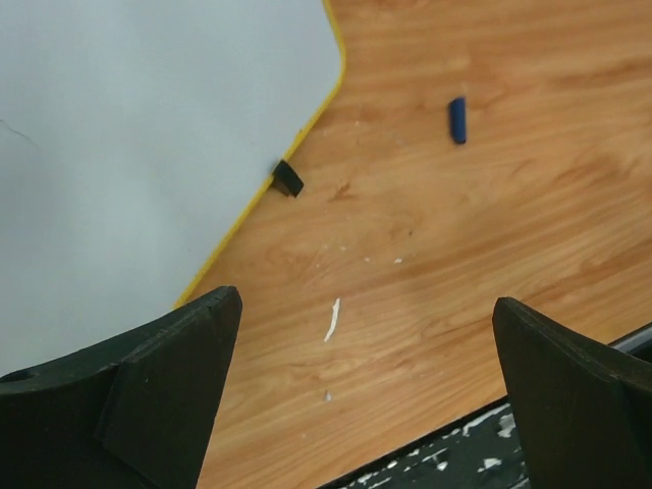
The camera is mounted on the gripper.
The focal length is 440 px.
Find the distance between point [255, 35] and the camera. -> about 26.1 centimetres
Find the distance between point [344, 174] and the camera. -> about 35.8 centimetres
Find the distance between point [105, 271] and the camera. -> about 24.1 centimetres
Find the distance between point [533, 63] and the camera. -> about 41.8 centimetres
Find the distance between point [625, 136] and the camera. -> about 43.0 centimetres
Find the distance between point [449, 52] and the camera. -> about 39.9 centimetres
